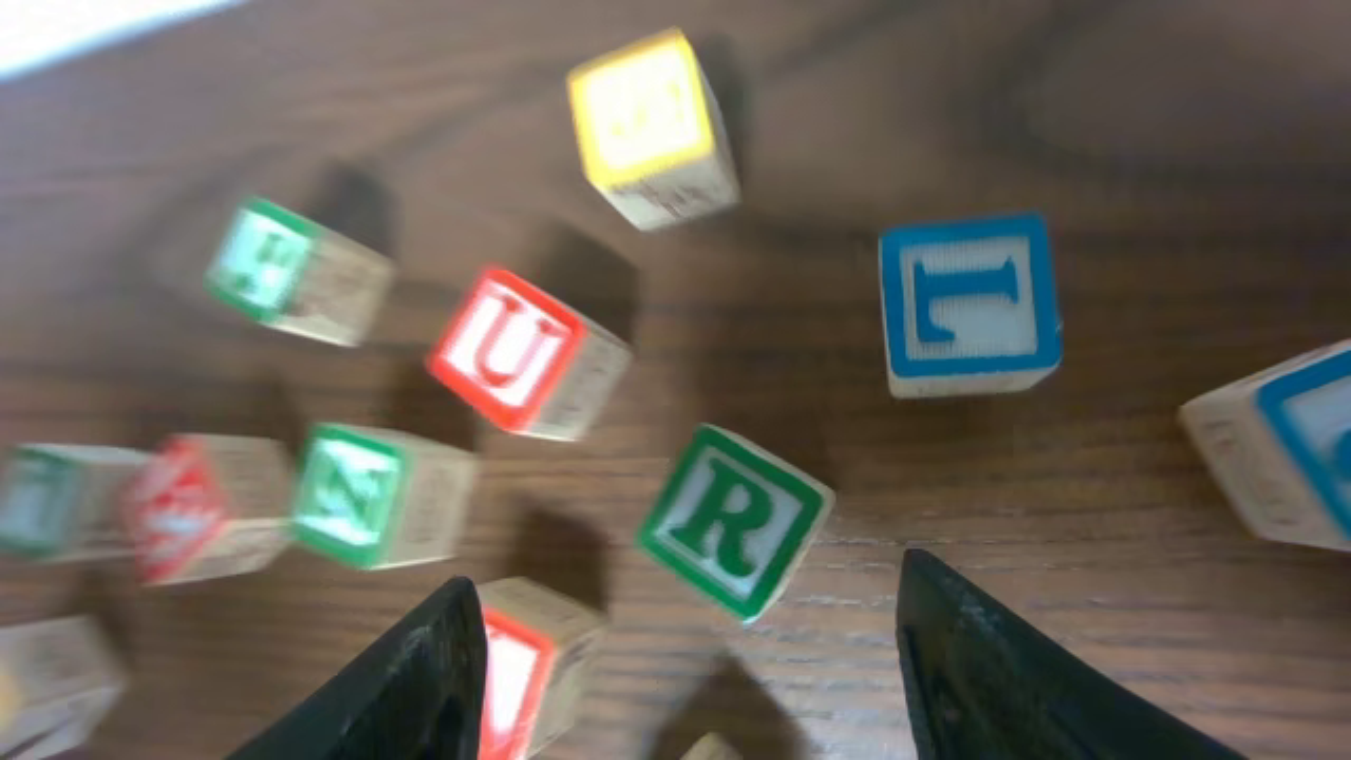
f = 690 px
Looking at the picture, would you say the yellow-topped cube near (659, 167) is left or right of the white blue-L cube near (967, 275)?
Left.

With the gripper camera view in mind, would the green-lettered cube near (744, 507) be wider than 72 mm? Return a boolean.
False

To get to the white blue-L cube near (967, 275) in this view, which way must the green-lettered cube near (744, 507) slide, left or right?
Right.

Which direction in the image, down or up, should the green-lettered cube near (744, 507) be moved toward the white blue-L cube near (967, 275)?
Up.

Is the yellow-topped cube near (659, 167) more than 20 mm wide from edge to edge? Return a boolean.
True

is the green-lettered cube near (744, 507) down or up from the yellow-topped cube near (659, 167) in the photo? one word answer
Down.

